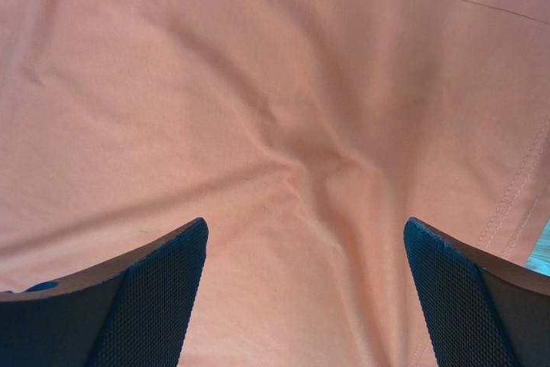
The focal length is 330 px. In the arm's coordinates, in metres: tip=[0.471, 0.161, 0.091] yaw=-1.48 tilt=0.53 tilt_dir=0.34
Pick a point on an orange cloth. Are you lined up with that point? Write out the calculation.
Orange cloth: pixel (304, 119)
Where the gripper would land: (325, 164)
Error right in the image ≈ -0.013 m
Error up in the image ≈ 0.029 m
Image right, in the arm's axes = (cos(yaw), sin(yaw)) = (cos(-1.48), sin(-1.48)) = (0.091, -0.996)
Image up, in the arm's axes = (-sin(yaw), cos(yaw)) = (0.996, 0.091)
Move = error right · image right + error up · image up = -0.013 · (0.091, -0.996) + 0.029 · (0.996, 0.091) = (0.028, 0.016) m
Goal = tip + move = (0.471, 0.161) + (0.028, 0.016) = (0.499, 0.177) m
Length of the move = √(0.028² + 0.016²) = 0.032 m
Lined up (within 0.02 m)? 0.032 ≥ 0.02, so no
